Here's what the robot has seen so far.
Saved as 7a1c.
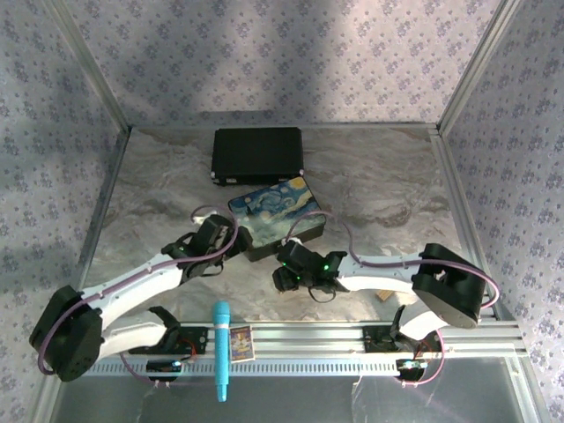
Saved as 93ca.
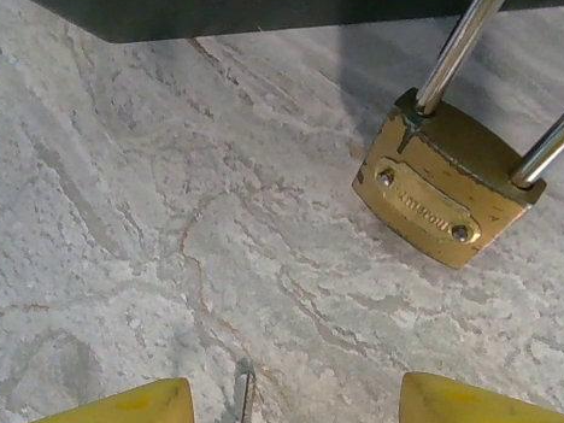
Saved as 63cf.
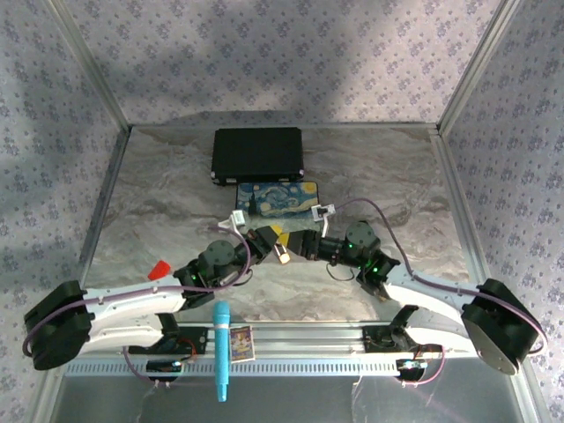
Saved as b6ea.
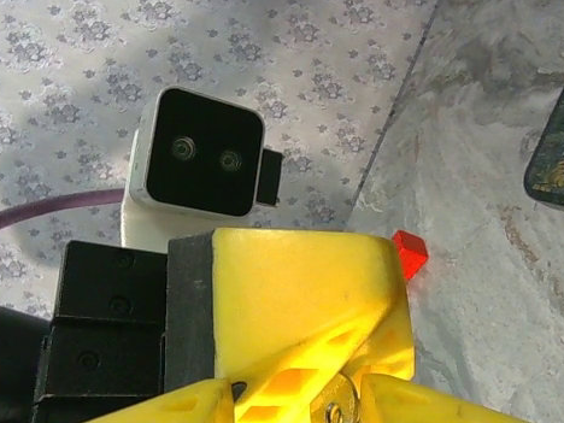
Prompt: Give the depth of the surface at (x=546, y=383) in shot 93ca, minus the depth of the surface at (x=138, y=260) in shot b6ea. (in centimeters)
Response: -4.9 centimeters

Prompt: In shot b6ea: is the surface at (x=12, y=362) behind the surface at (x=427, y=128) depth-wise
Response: No

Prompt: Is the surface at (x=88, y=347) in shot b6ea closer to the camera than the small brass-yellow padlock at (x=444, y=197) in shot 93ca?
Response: No

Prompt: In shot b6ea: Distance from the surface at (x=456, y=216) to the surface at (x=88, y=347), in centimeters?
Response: 37.1 centimeters

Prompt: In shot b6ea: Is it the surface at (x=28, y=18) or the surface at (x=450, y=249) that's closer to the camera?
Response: The surface at (x=450, y=249)

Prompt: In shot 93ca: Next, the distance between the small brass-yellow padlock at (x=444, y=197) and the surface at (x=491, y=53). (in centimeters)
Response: 3.7 centimeters

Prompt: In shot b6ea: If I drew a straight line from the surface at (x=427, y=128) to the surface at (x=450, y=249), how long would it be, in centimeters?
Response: 18.8 centimeters

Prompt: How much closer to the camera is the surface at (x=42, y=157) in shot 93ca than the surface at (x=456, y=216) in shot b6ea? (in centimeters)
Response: 28.9 centimeters

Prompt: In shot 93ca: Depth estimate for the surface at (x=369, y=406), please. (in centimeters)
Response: 10.9 centimeters

